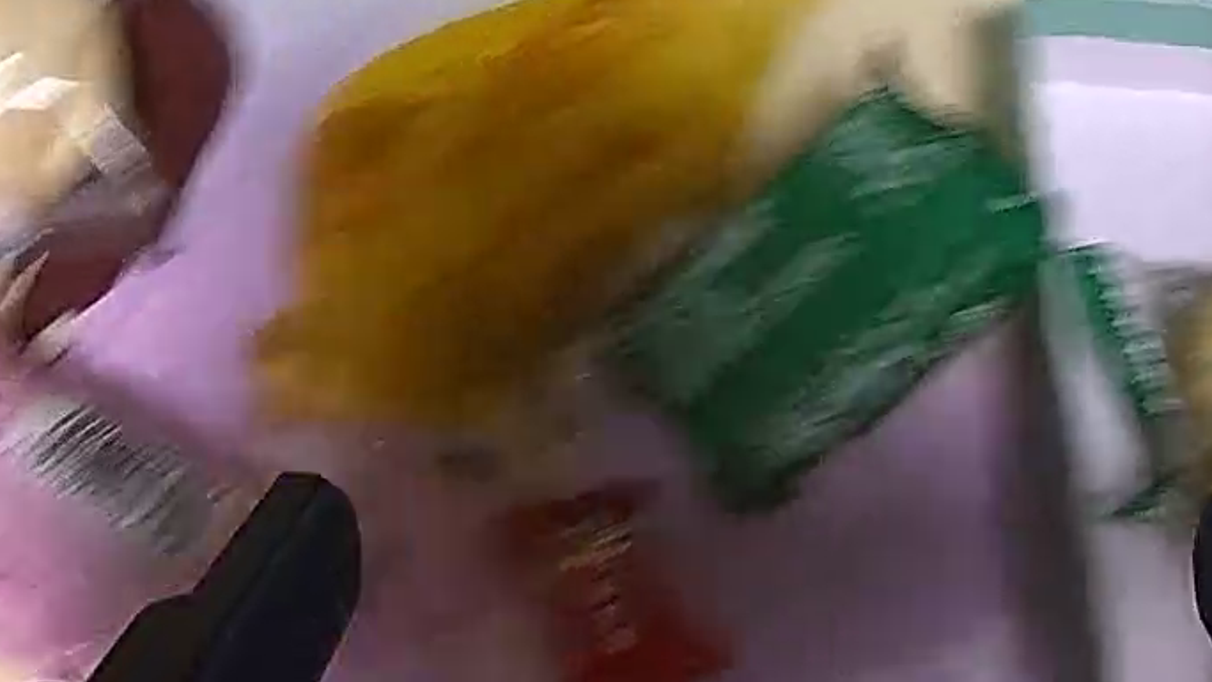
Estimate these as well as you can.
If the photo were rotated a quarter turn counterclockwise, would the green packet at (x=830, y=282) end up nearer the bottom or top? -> top
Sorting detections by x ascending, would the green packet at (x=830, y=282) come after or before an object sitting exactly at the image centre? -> after
